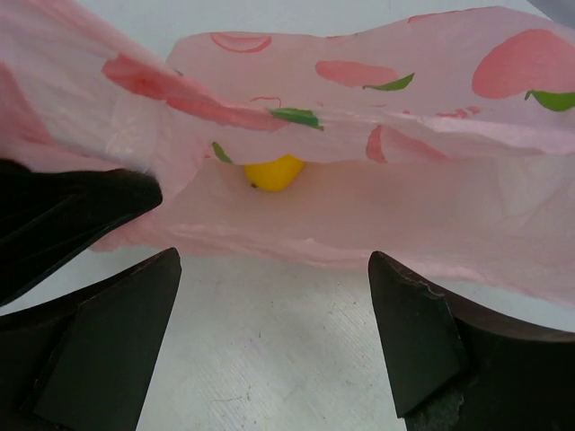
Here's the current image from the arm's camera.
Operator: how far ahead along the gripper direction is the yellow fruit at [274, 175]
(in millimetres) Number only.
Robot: 170
